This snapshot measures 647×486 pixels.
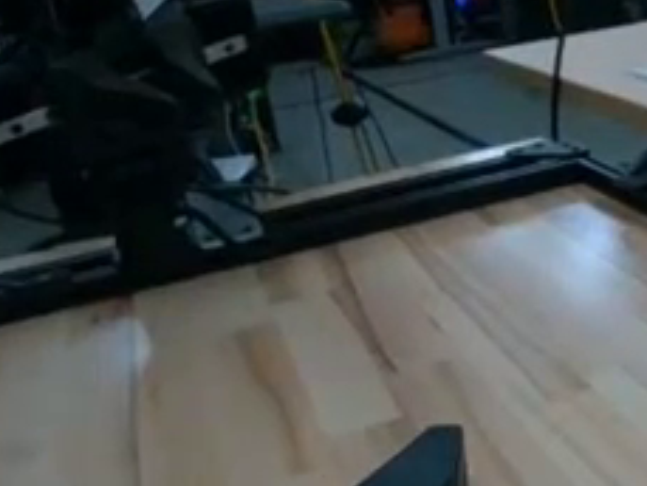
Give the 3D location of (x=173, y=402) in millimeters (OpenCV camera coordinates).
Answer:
(-83, 92, 549)

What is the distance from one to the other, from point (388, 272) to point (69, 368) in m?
0.22

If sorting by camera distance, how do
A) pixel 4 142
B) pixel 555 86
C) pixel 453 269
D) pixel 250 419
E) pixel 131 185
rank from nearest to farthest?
pixel 250 419 < pixel 4 142 < pixel 453 269 < pixel 131 185 < pixel 555 86

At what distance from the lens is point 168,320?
67.2 cm

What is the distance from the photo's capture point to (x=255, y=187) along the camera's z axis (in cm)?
85.4

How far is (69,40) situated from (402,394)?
0.953 ft

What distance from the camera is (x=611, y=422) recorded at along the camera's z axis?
0.42 meters

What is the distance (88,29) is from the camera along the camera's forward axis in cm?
59.6

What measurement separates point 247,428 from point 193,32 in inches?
10.48

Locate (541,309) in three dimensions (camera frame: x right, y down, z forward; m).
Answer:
(0.135, 0.041, 0.558)

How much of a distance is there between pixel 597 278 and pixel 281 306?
21.8cm

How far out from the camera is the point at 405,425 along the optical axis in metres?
0.47

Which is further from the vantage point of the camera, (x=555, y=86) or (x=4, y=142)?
(x=555, y=86)

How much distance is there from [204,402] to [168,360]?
0.07m

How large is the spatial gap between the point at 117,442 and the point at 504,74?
849 millimetres

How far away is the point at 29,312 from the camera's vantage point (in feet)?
2.43

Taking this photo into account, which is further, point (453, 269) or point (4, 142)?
point (453, 269)

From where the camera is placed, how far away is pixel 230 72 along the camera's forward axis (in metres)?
0.66

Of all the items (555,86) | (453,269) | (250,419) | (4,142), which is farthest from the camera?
(555,86)

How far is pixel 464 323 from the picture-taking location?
1.850 feet

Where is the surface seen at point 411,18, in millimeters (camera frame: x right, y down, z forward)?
(477, -1182, 4952)

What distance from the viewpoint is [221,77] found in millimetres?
653

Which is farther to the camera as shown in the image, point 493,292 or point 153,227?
point 153,227
